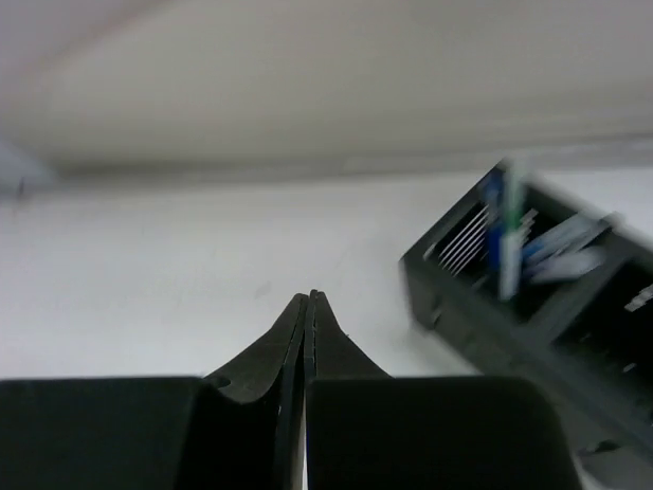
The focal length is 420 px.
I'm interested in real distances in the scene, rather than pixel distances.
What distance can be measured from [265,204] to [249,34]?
7.56 inches

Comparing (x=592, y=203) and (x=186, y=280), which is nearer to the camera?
(x=592, y=203)

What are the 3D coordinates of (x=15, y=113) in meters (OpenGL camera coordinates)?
(-0.418, 0.176, -0.556)

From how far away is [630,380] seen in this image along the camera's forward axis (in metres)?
0.312

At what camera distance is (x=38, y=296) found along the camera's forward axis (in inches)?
20.84

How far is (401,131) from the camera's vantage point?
490mm

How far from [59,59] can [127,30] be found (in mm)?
108

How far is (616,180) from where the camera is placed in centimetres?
41.3

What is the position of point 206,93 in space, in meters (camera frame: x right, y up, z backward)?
(-0.137, 0.173, -0.478)

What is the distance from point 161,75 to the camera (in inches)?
18.20

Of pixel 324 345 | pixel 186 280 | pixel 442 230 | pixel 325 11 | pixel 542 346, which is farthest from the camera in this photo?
pixel 186 280

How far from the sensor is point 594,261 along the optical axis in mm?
251

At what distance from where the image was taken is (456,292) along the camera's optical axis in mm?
266

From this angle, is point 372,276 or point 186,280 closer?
point 372,276

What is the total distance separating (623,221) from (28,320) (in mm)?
674

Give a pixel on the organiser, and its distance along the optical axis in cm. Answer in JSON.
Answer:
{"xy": [536, 298], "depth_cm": 26.6}

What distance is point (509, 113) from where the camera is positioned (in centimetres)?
44.4

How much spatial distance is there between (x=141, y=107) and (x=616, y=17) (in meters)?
0.497
